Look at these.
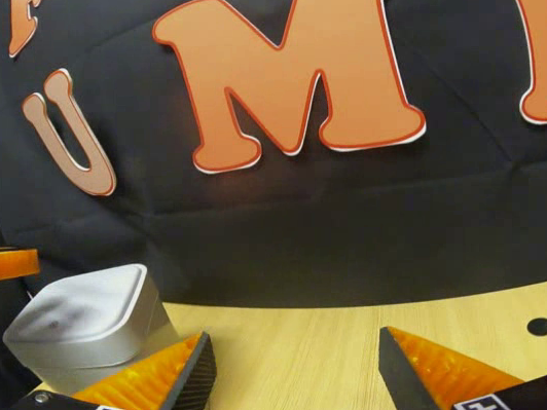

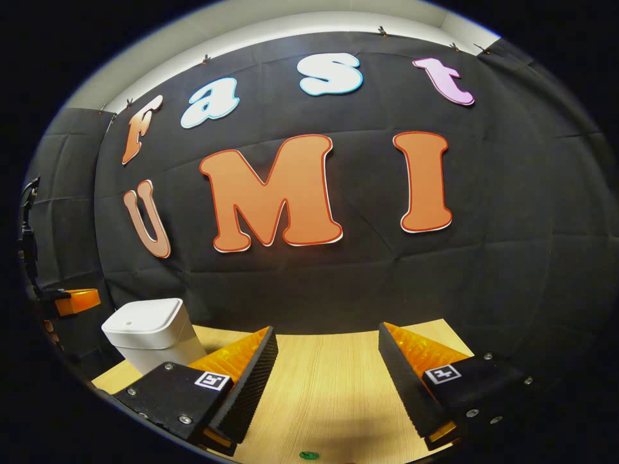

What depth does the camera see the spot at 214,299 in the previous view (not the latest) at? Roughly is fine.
30 inches.
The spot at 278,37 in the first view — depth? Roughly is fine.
17 inches.
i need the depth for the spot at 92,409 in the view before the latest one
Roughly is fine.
3 inches.
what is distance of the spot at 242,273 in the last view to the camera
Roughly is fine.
25 inches.
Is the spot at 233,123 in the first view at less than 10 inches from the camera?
No.
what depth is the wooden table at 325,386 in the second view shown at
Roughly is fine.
17 inches.
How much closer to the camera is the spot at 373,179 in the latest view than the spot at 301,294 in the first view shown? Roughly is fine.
7 inches.
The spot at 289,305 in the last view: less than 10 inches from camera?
No.
